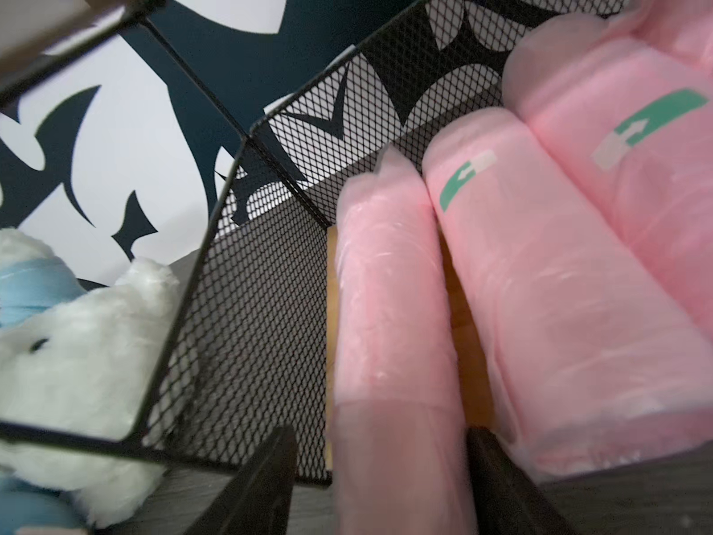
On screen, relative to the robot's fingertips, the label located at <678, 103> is higher.
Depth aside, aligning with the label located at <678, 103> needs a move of 8.7 cm right and 8.9 cm up.
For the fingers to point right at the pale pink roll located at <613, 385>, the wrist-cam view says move up.
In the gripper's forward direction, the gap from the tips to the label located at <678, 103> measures 3.9 cm.
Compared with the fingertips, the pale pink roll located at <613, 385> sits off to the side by 4.7 cm right.
